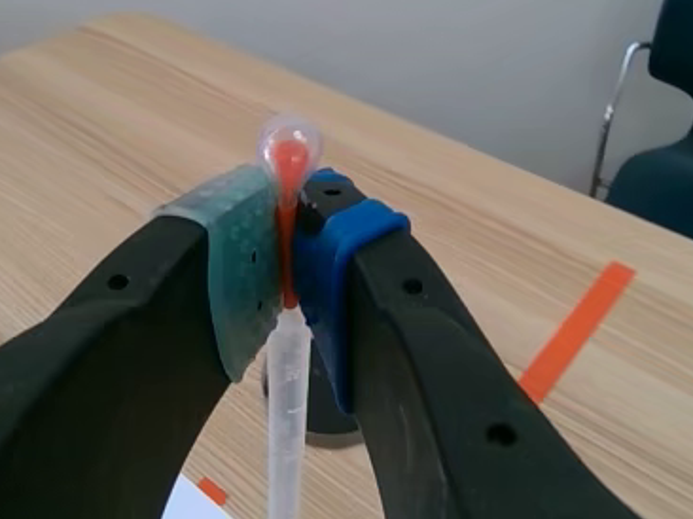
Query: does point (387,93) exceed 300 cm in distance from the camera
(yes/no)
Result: no
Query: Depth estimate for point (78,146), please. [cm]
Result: roughly 67.2 cm
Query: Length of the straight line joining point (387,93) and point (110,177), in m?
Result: roughly 0.676 m
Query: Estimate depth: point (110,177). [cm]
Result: roughly 63.7 cm
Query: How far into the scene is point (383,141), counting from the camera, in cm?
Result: roughly 68.1 cm
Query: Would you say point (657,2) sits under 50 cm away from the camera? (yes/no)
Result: no
